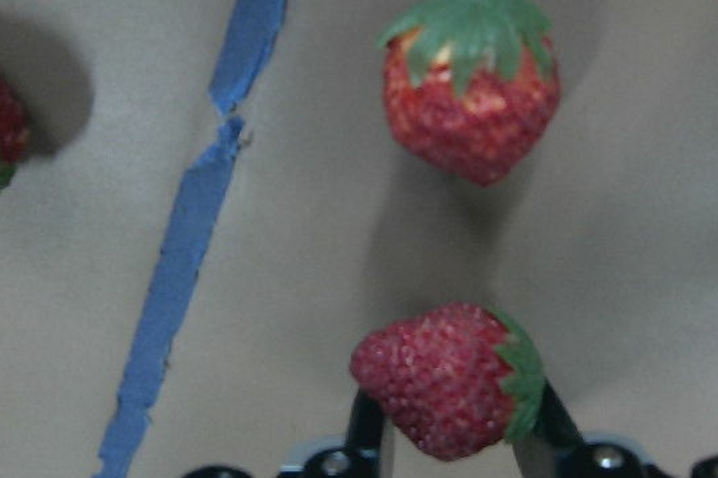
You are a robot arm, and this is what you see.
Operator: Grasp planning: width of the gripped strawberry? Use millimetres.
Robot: around 34 mm
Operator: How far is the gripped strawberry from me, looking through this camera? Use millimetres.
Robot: around 120 mm
